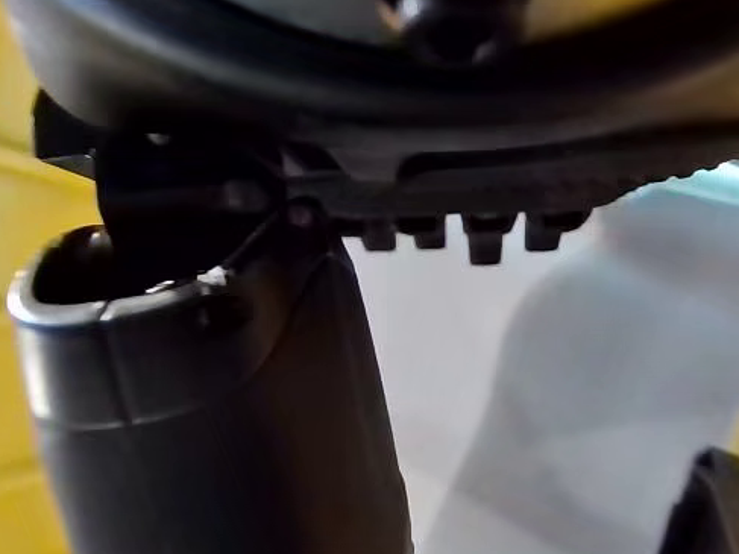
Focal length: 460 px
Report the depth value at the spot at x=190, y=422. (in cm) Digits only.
4.5
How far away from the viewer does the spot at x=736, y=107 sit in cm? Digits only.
6.4
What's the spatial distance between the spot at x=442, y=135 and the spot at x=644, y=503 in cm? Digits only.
11.4
